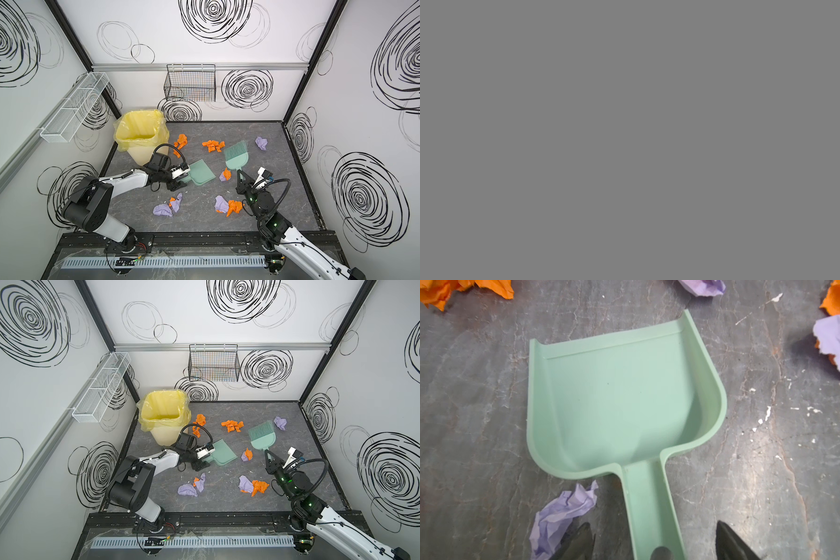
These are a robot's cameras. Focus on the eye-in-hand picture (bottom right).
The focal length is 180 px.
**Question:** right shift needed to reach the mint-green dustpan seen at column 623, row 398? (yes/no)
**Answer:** no

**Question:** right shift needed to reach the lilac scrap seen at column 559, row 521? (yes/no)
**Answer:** no

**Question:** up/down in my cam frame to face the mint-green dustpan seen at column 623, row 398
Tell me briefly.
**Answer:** I'd say up.

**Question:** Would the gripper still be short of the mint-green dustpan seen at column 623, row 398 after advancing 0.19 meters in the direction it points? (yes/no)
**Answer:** no

